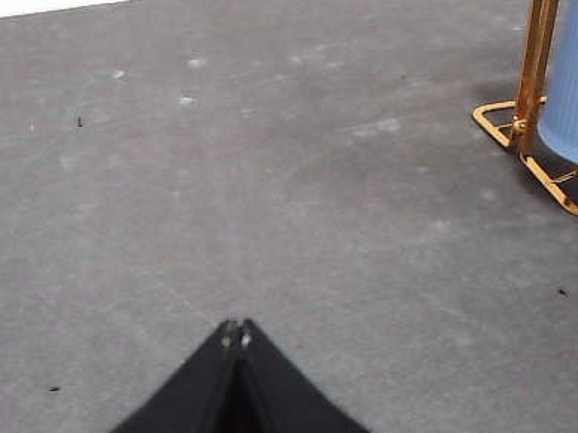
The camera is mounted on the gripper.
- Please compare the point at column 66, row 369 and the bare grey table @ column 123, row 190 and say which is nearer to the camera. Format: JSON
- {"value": "point at column 66, row 369"}
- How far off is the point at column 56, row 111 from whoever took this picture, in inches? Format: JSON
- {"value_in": 18.7}
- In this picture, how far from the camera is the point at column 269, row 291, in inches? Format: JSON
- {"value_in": 12.2}
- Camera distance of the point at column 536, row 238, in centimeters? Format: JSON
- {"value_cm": 33.5}
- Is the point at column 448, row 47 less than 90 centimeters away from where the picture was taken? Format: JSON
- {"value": true}
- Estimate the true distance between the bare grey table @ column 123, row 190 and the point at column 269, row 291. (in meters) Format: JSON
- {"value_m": 0.125}
